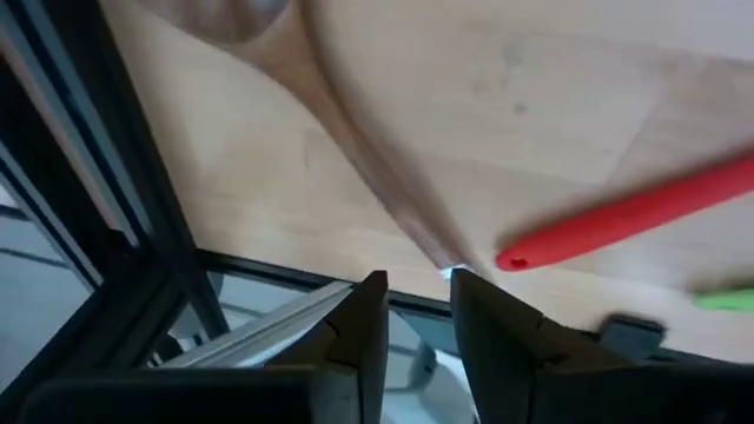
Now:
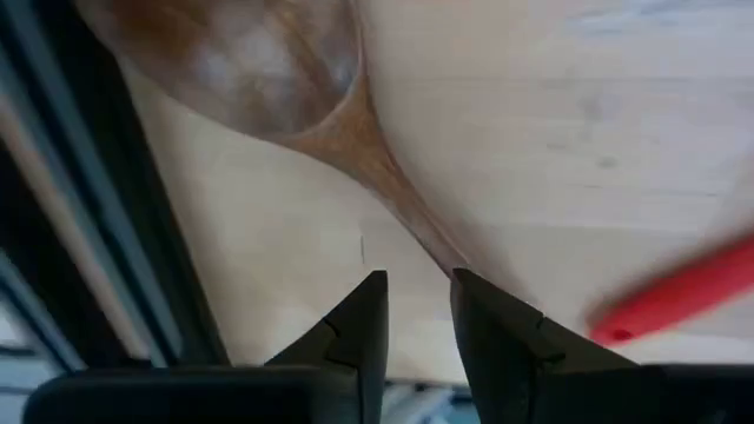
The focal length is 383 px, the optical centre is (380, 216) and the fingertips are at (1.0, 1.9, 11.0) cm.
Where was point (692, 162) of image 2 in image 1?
[596, 118]
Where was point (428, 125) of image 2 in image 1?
[361, 51]
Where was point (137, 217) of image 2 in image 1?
[101, 103]
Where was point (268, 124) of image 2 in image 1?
[211, 29]
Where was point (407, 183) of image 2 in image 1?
[341, 103]
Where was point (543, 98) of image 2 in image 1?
[468, 40]
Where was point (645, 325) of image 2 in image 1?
[545, 257]
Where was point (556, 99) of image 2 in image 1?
[480, 42]
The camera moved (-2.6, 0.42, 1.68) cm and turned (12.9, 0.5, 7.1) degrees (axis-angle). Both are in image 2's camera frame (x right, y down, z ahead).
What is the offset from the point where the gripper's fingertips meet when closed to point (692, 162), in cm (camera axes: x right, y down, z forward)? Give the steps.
Same point in image 1: (596, 118)
Lens distortion: small
With the camera's turn undone = (596, 118) rotated by (-12.9, -0.5, -7.1) degrees = (576, 182)
Parallax in x = 576 − 692 = -116 px
Pixels from centre = 576 − 380 = 196 px
Depth = (focal length × move right − pixels from centre × move ahead) / parallax = (383 × (-2.6) − 196 × 1.68) / (-116) = (-995.8 − 329.28) / (-116) = -1325.08 / (-116) = 11.4 cm
Right of the camera = (x − centre x) × depth / focal length = (692 − 380) × 11.4 / 383 = 9.3 cm
Down from the camera = (y − centre y) × depth / focal length = (162 − 216) × 11.4 / 383 = -1.6 cm
From the fingertips = (right, down, depth) − fingertips = (9.3, -1.6, 11.4) − (1.0, 1.9, 11.0) = (8.3, -3.5, 0.4) cm
Is that point where the fingertips would close? no
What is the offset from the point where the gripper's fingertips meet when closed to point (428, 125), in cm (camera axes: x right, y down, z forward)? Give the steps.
Same point in image 1: (361, 51)
Lens distortion: small
With the camera's turn undone = (361, 51) rotated by (-12.9, -0.5, -7.1) degrees = (345, 149)
Parallax in x = 345 − 428 = -83 px
Pixels from centre = 345 − 380 = -35 px
Depth = (focal length × move right − pixels from centre × move ahead) / parallax = (383 × (-2.6) − (-35) × 1.68) / (-83) = (-995.8 − (-58.8)) / (-83) = -937 / (-83) = 11.3 cm
Right of the camera = (x − centre x) × depth / focal length = (428 − 380) × 11.3 / 383 = 1.4 cm
Down from the camera = (y − centre y) × depth / focal length = (125 − 216) × 11.3 / 383 = -2.7 cm
From the fingertips = (right, down, depth) − fingertips = (1.4, -2.7, 11.3) − (1.0, 1.9, 11.0) = (0.4, -4.6, 0.3) cm
Is that point where the fingertips would close? no
